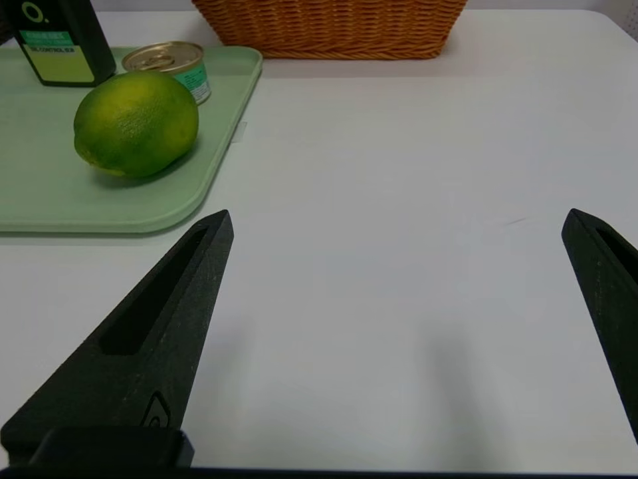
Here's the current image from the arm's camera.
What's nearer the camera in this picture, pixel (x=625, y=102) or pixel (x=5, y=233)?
Going with pixel (x=5, y=233).

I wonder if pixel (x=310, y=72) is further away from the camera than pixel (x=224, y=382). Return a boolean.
true

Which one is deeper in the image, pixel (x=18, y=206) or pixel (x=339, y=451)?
Pixel (x=18, y=206) sits farther back.

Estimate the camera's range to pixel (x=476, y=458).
It's about 160mm away.

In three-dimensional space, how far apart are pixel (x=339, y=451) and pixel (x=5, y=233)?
It comes to 243mm.

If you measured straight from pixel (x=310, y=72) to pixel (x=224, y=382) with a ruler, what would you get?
Somewhere around 336mm.

